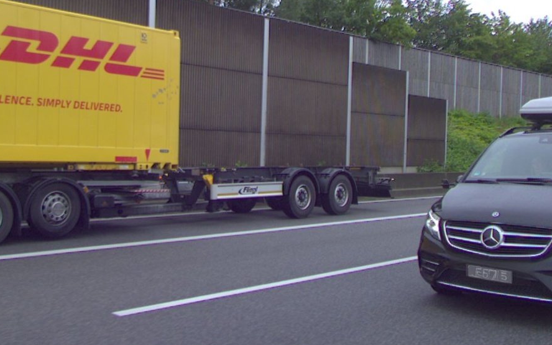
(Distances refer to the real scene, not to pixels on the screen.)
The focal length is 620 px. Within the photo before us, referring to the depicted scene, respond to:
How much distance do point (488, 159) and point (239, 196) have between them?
7107 mm

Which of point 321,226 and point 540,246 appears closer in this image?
point 540,246

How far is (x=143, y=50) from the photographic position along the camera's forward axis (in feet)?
38.4

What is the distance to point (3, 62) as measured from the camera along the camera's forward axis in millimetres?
9613

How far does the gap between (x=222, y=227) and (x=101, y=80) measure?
3925 millimetres

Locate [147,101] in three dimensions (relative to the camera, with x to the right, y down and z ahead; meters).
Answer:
(-2.54, -1.33, 11.81)

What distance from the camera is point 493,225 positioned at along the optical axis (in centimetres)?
623

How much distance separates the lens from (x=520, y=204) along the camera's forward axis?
6.15m

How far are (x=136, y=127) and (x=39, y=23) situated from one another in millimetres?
2623

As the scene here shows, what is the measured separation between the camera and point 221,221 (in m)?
14.0

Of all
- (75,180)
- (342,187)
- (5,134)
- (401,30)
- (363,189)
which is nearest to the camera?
(5,134)

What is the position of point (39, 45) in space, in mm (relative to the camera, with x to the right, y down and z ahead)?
(-4053, -2088, 10095)

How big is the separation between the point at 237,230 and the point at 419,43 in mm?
46516

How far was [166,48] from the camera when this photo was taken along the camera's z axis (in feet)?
39.8

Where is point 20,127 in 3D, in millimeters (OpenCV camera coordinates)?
(-4284, -731, 9899)

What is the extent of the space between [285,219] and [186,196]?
2.40m

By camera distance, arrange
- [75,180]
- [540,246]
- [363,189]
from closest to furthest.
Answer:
[540,246] → [75,180] → [363,189]

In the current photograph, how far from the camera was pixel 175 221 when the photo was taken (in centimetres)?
1385

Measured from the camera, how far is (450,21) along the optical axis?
2286 inches

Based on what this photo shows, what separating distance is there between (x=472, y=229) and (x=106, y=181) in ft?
24.5

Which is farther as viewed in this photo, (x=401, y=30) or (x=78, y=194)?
(x=401, y=30)

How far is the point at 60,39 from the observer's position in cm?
1038

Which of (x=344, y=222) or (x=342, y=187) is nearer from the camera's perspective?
(x=344, y=222)
